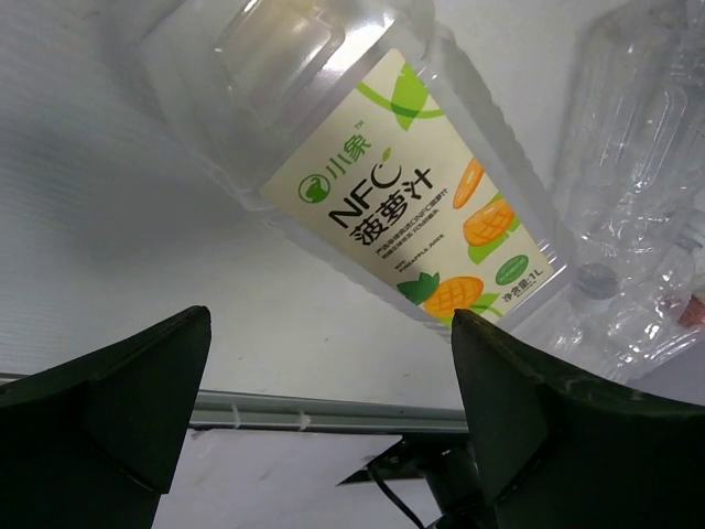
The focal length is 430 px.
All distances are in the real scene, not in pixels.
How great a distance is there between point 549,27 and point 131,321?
0.258 meters

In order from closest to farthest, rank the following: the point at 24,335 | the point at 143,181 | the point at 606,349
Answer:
the point at 143,181 → the point at 24,335 → the point at 606,349

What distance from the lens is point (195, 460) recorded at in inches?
13.67

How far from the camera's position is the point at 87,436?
0.080 metres

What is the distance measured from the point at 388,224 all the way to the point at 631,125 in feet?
0.729

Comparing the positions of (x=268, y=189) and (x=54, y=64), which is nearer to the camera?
(x=268, y=189)

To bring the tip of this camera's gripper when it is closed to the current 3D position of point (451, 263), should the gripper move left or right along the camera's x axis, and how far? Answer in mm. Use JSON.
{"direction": "right", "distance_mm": 45}

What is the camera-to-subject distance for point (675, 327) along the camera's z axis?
529 millimetres

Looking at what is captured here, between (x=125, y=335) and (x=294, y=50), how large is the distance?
0.200 metres

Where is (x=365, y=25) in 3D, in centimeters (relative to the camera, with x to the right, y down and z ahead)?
(0.5, -5.6, 9.9)

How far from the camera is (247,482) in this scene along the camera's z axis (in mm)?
410

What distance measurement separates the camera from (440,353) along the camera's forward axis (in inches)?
14.73

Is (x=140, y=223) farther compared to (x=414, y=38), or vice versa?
(x=140, y=223)

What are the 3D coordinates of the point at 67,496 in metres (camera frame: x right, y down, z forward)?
(-0.049, 0.040, 0.076)

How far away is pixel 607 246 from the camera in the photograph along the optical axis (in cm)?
35.2

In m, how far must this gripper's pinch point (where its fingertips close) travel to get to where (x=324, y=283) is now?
0.117

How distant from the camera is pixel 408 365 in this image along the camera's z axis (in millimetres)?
371

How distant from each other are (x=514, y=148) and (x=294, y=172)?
177 millimetres

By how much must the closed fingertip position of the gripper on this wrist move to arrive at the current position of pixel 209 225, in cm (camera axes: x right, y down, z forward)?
(-6.0, -3.8, 6.1)

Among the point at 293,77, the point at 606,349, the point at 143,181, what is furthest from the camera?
the point at 606,349

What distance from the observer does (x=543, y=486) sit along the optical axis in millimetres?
80

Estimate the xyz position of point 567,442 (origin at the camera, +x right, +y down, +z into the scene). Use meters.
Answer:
(0.037, 0.029, 0.071)

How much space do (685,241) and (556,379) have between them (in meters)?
0.352

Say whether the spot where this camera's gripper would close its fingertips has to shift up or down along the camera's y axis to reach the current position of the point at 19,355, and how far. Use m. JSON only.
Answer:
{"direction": "down", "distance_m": 0.029}

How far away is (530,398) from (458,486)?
0.466 metres

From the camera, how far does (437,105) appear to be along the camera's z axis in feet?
0.382

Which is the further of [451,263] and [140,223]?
[140,223]
